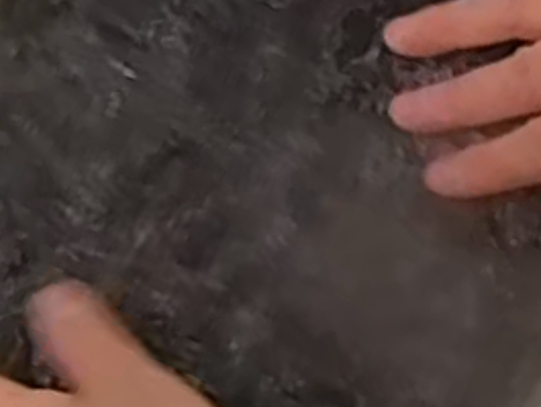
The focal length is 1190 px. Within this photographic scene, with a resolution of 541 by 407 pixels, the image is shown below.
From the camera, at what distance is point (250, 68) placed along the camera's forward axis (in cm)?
39.4

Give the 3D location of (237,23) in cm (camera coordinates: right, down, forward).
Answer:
(-1.1, -6.0, 39.8)

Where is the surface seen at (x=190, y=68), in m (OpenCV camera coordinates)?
(-0.026, -0.045, 0.397)

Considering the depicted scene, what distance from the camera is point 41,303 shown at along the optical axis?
375 mm

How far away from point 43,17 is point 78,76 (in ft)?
0.08

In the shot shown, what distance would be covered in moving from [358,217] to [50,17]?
12.2cm

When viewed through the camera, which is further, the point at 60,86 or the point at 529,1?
the point at 60,86

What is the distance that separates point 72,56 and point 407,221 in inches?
4.87

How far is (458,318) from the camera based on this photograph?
0.35m

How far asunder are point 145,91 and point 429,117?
0.09m

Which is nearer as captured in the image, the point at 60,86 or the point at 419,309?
the point at 419,309

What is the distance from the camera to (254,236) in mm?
380

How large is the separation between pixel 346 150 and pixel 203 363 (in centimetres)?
8.0

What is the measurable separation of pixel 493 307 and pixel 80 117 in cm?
14.8

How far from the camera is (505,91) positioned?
1.176 feet

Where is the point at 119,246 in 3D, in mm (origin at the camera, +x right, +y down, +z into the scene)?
(-48, 13, 388)

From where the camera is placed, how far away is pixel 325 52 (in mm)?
392

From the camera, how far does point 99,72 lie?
1.305 ft

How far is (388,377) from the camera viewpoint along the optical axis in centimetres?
35.1

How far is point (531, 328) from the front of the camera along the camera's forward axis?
34.7 centimetres
